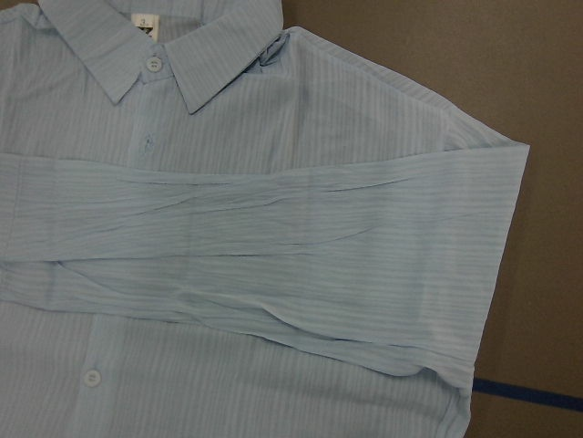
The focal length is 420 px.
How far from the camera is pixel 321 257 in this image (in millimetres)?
326

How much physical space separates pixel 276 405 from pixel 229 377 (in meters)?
0.04

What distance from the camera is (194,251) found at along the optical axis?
333 mm

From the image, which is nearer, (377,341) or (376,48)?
(377,341)

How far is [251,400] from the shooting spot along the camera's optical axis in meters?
0.31

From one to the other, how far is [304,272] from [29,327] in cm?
22.2

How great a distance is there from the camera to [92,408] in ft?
1.06

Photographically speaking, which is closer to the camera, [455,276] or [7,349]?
[455,276]

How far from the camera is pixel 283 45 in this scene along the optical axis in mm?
346

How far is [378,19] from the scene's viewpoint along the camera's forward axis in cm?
34.7

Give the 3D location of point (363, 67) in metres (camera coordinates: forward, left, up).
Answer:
(0.342, -0.058, 0.122)

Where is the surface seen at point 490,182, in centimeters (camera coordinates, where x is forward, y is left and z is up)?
(31.9, -15.0, 2.7)

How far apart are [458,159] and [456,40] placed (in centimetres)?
10.0

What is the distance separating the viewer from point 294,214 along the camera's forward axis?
332 millimetres

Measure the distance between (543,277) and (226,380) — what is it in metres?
0.25

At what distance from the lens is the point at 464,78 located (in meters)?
0.34

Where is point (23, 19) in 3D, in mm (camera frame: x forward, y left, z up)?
(365, 235, 173)

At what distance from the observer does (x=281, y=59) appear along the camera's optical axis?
0.34m

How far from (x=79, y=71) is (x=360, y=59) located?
0.24m

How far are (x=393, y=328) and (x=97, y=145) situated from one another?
278mm
